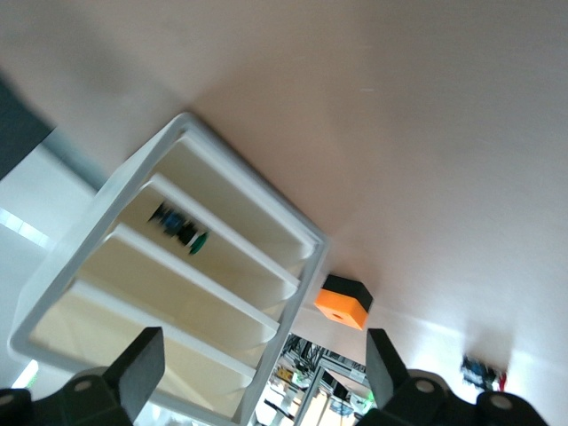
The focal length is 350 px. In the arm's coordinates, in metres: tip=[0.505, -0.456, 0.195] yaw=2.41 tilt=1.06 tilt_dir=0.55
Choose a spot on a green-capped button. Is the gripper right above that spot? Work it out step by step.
Green-capped button: pixel (183, 229)
Going straight down, the gripper lands at: (396, 81)
Offset right in the picture ≈ -0.199 m
Offset up in the picture ≈ -0.242 m
Picture right, in the arm's axes = (cos(yaw), sin(yaw)) = (cos(2.41), sin(2.41)) = (-0.744, 0.668)
Picture up, in the arm's axes = (-sin(yaw), cos(yaw)) = (-0.668, -0.744)
Move = offset right * picture right + offset up * picture up = -0.199 * (-0.744, 0.668) + (-0.242) * (-0.668, -0.744) = (0.310, 0.047) m
New position = tip + move = (0.505, -0.456) + (0.310, 0.047) = (0.815, -0.409) m
Distance to move = sqrt(0.310^2 + 0.047^2) = 0.314 m
Lined up (within 0.02 m)? 0.314 >= 0.02, so no
